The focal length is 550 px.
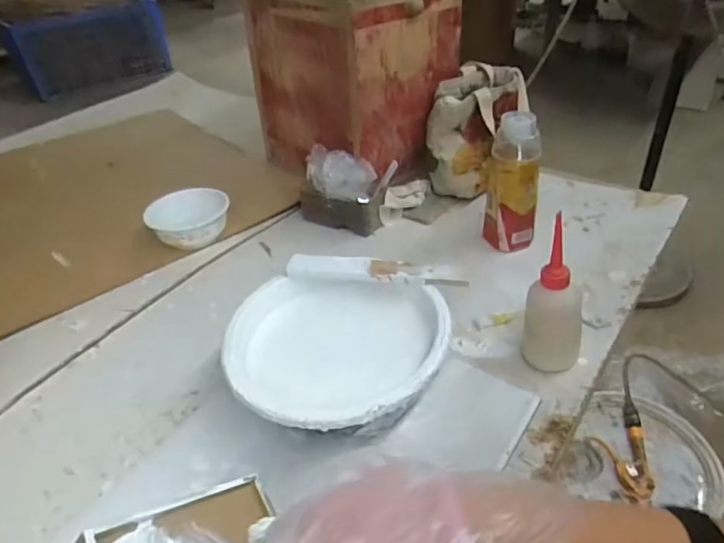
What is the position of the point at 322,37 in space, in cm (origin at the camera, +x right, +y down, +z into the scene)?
(-5.5, -33.8, 79.3)

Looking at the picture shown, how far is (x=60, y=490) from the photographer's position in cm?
53.5

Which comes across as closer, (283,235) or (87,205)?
(283,235)

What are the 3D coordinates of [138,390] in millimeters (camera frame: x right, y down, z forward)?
(-242, 130, 620)

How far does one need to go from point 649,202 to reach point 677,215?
0.252ft

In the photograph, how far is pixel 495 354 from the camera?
60.0cm

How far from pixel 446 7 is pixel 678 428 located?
810 mm

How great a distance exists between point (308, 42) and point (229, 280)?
37.2 centimetres

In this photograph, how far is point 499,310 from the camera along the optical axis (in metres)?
0.68

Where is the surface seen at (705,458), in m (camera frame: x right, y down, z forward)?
(0.575, 0.314, 0.867)

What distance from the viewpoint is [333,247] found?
82.5cm

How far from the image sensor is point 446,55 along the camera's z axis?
891 millimetres

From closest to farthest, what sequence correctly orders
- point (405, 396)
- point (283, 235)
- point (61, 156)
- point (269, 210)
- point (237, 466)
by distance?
point (405, 396)
point (237, 466)
point (283, 235)
point (269, 210)
point (61, 156)

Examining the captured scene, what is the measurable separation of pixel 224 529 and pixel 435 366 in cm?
22.4

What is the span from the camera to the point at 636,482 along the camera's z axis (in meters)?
0.85

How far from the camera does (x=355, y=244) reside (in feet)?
2.72

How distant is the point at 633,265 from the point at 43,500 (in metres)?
0.71

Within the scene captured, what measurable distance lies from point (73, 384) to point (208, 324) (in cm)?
15.3

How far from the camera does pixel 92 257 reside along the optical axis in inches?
32.42

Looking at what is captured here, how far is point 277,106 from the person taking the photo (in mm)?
936

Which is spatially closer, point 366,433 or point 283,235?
point 366,433

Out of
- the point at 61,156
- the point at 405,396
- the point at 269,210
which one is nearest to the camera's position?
the point at 405,396

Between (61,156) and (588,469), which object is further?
(61,156)
